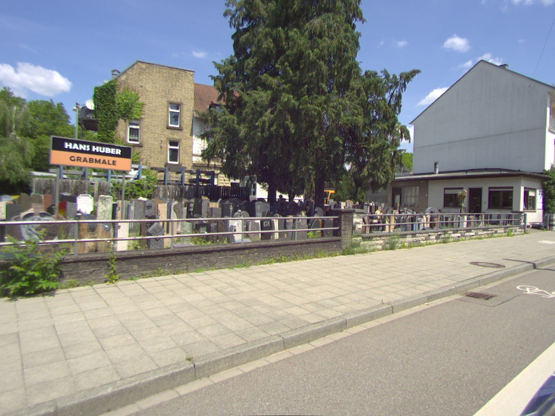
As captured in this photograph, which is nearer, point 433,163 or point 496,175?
point 496,175

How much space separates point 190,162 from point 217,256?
988 inches

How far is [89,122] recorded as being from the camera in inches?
1302

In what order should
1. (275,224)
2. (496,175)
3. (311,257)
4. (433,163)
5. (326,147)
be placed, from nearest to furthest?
(311,257)
(275,224)
(326,147)
(496,175)
(433,163)

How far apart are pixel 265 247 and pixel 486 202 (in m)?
22.9

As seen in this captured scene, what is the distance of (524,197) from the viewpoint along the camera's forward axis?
2236 cm

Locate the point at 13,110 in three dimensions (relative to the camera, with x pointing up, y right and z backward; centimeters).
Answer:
(928, -2612, -3463)

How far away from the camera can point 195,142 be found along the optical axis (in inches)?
1199

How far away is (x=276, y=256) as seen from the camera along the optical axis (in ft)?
24.5

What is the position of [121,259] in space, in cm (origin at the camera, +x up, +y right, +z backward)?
(-78, -247, -552)

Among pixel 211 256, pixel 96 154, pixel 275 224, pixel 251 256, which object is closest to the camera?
pixel 211 256

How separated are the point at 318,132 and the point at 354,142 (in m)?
3.81

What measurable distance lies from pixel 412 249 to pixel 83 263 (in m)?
8.40

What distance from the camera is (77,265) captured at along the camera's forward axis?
5133 millimetres

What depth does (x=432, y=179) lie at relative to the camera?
28163 millimetres

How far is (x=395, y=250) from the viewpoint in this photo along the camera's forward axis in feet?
32.3

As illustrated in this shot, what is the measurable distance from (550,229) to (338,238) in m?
18.7

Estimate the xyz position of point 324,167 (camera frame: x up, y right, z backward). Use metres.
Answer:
(1.63, 1.95, -14.19)

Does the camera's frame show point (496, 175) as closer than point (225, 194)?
No

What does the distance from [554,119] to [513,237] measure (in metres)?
17.7

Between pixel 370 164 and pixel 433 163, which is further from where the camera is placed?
pixel 433 163

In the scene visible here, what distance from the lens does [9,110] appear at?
3441 centimetres

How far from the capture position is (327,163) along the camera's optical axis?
571 inches
